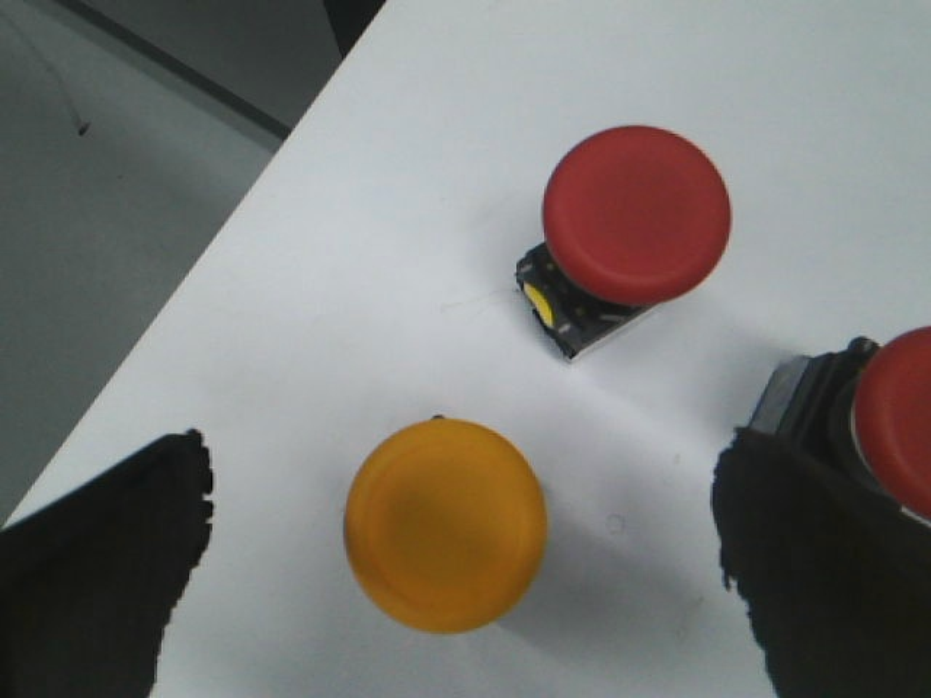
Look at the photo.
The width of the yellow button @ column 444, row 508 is 38 mm.
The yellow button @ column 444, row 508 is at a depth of 134 mm.
